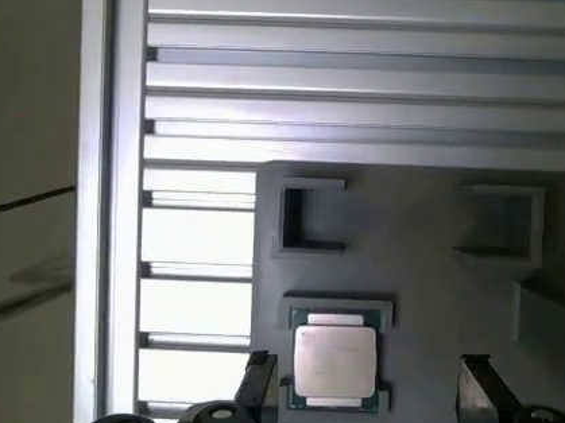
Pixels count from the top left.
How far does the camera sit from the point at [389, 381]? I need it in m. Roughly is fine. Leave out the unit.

0.29

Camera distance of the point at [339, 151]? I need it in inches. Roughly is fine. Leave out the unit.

11

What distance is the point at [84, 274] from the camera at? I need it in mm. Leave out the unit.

305

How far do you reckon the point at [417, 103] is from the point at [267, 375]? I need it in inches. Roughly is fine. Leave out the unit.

8

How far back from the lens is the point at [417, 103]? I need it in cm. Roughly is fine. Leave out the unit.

28

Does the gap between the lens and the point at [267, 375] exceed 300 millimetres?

No

